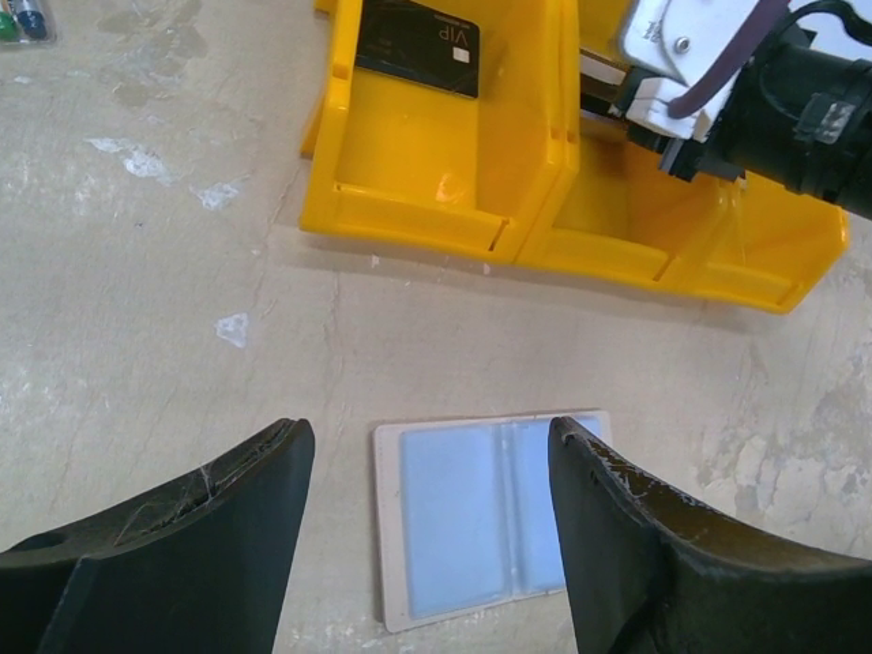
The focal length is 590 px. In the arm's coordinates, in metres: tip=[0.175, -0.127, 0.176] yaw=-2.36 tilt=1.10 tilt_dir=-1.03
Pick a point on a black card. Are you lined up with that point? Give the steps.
Black card: at (418, 44)
Going straight down, the gripper lands at: (298, 445)
Gap right in the image ≈ 0.054 m
Gap up in the image ≈ 0.243 m
Image right, in the arm's axes = (cos(yaw), sin(yaw)) = (cos(-2.36), sin(-2.36)) = (-0.710, -0.704)
Image up, in the arm's axes = (-sin(yaw), cos(yaw)) = (0.704, -0.710)
Move = gap right × image right + gap up × image up = 0.054 × (-0.710, -0.704) + 0.243 × (0.704, -0.710) = (0.133, -0.211) m
New position = tip + move = (0.175, -0.127) + (0.133, -0.211) = (0.308, -0.338) m
Distance to move = √(0.133² + (-0.211)²) = 0.249 m
Lined up (within 0.02 m)? 0.249 ≥ 0.02, so no
